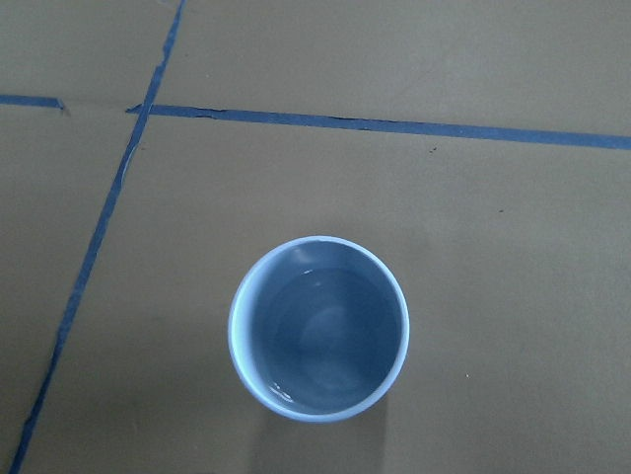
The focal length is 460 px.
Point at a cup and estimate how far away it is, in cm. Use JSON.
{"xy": [318, 323], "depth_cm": 27.8}
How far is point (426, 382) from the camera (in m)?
0.276
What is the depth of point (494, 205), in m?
0.308
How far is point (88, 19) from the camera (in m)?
0.439
